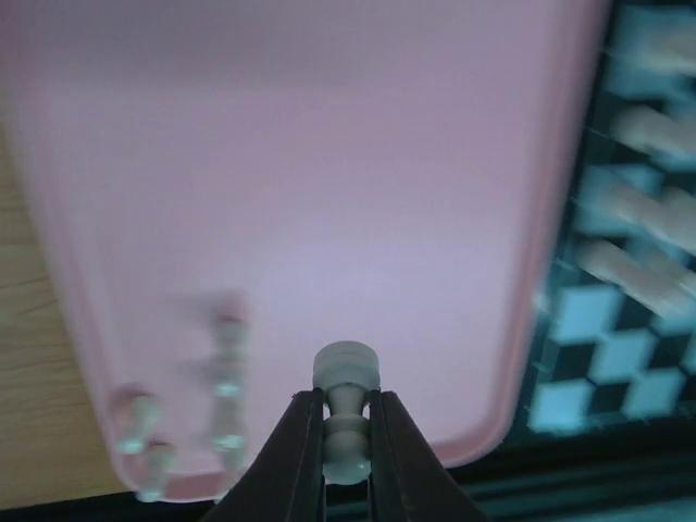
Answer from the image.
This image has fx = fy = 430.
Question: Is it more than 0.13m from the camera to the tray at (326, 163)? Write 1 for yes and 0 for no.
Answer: 1

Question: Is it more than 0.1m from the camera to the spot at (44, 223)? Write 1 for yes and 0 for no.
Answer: 1

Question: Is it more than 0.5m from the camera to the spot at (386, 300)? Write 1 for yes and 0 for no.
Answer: 0

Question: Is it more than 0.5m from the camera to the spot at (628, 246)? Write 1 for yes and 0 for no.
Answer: 0

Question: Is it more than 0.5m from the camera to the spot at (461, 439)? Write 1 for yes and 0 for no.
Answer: 0

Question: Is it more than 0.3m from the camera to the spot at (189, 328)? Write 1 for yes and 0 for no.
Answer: 0

